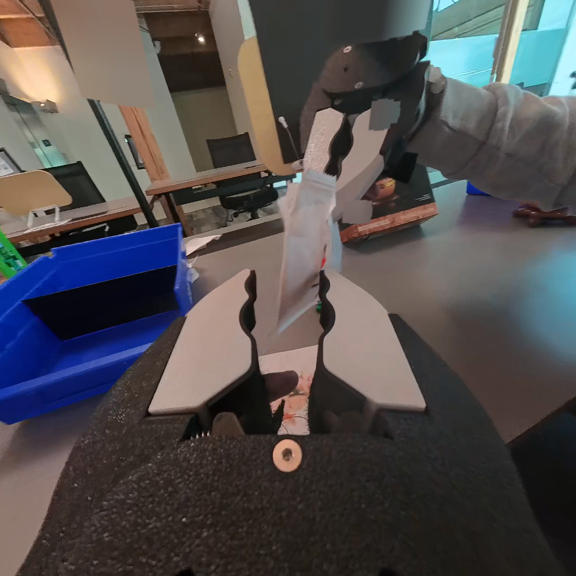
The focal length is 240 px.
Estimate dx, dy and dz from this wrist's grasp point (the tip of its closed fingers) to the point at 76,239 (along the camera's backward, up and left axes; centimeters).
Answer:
(-143.5, 30.8, 138.2)

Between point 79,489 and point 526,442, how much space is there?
10.11 inches

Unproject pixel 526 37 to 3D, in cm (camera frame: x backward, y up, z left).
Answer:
(-419.8, 436.0, -415.1)

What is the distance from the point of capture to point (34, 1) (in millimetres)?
3638

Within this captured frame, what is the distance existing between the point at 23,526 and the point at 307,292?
270mm

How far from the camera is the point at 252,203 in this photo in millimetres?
2250

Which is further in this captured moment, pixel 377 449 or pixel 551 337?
pixel 551 337

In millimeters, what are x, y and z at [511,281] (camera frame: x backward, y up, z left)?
(-326, 9, -302)

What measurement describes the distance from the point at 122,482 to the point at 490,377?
0.277m

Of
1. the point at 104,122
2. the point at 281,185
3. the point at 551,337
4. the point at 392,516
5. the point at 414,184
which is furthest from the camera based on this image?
the point at 281,185

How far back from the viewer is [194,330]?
87mm

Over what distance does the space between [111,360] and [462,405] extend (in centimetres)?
28.1

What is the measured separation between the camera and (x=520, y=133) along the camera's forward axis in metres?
0.222

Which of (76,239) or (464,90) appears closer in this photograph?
(464,90)

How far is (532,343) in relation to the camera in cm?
24.0

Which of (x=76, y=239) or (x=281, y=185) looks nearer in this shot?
(x=76, y=239)

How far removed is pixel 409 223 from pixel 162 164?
2.656 meters

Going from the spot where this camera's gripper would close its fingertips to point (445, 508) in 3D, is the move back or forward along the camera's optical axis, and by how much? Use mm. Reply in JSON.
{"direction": "back", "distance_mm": 102}

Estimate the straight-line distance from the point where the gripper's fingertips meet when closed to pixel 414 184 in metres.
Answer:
0.453

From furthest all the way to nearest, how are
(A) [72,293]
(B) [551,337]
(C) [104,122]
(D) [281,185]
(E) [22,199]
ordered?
(D) [281,185], (E) [22,199], (C) [104,122], (A) [72,293], (B) [551,337]

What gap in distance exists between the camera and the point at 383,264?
0.420m

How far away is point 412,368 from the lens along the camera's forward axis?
0.072 meters

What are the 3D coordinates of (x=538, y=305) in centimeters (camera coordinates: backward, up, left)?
(-28.1, -2.0, -29.1)

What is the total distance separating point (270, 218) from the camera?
775mm

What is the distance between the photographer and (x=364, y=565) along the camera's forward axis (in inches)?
1.46

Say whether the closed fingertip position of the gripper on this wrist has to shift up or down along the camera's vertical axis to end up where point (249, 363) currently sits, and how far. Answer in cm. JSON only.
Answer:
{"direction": "down", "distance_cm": 3.2}

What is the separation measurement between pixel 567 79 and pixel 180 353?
24.974 feet
